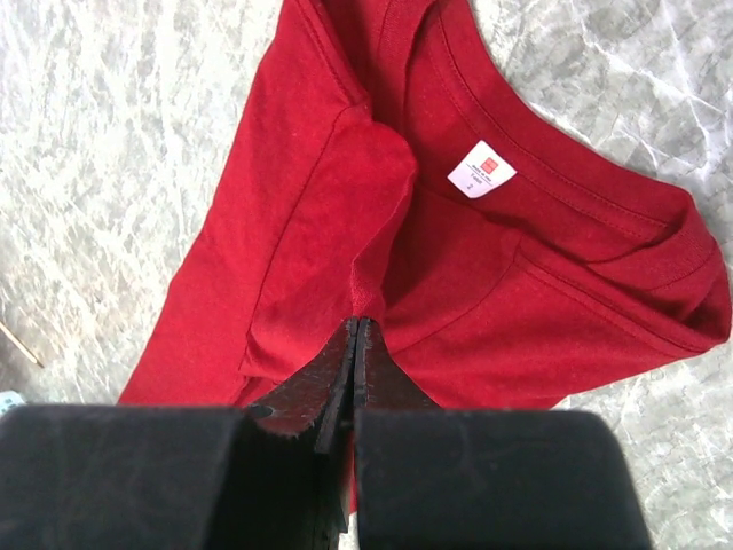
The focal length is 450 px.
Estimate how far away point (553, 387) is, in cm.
24.9
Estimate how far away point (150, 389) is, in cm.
46.6
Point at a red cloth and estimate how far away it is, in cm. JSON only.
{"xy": [533, 292], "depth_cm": 23.7}
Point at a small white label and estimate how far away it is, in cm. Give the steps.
Location: (482, 171)
Opposite edges: (464, 192), (499, 155)
Size in the image = √((499 − 464)² + (192 − 155)²) = 51 px
True size ≈ 2.5 cm
Depth = focal length × true size ÷ size in the image = 450 × 2.5 ÷ 51 = 22.1 cm
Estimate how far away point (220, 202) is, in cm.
32.2
